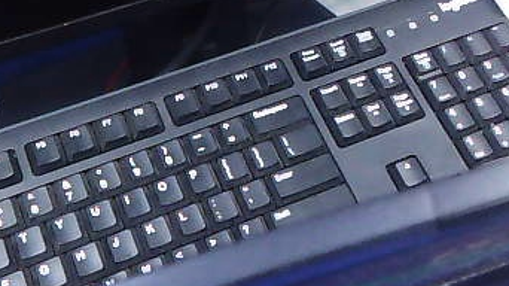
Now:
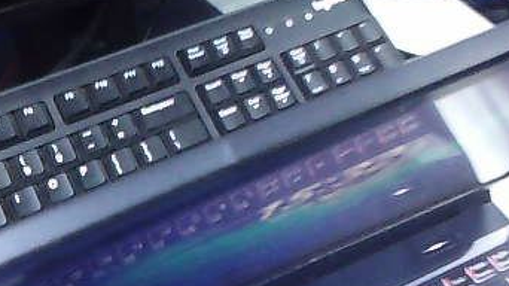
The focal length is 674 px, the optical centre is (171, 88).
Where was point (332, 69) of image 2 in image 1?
[461, 75]
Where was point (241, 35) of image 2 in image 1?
[360, 37]
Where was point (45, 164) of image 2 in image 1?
[155, 166]
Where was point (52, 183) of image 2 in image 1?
[162, 186]
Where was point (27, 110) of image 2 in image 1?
[137, 111]
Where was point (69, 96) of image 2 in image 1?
[179, 97]
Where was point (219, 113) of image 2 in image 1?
[335, 120]
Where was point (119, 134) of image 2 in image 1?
[230, 138]
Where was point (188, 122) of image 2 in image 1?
[302, 128]
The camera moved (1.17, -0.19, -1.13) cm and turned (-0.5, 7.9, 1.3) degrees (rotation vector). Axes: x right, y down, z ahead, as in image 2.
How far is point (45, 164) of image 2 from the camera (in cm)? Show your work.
Same point in image 1: (155, 166)
Lens distortion: small
Corrected for the turn = (155, 166) rotated by (0.5, -7.9, -1.3) degrees = (63, 162)
Parallax in x = 63 - 45 = 18 px
Pixels from centre = 63 - 171 = -108 px
Depth = (focal length * move right - pixels from centre * move ahead) / parallax = (674 * 1.17 - (-108) * (-1.13)) / 18 = (788.58 - 122.04) / 18 = 666.54 / 18 = 37.0 cm
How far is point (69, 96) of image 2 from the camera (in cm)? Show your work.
Same point in image 1: (179, 97)
Lens distortion: small
Corrected for the turn = (179, 97) rotated by (0.5, -7.9, -1.3) degrees = (86, 92)
Parallax in x = 86 - 69 = 17 px
Pixels from centre = 86 - 171 = -85 px
Depth = (focal length * move right - pixels from centre * move ahead) / parallax = (674 * 1.17 - (-85) * (-1.13)) / 17 = (788.58 - 96.05) / 17 = 692.53 / 17 = 40.7 cm
